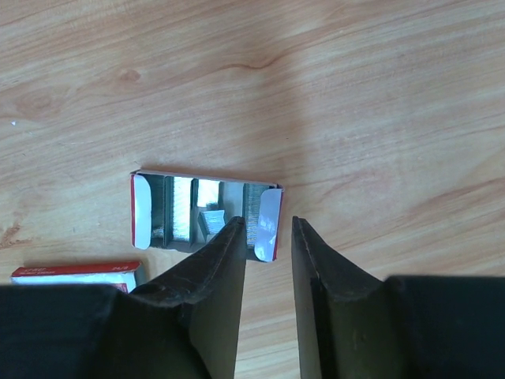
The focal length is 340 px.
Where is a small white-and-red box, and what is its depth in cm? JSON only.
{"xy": [122, 274], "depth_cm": 17.1}
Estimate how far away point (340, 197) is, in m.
0.166
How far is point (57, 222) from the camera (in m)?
0.176
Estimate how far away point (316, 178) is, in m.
0.164
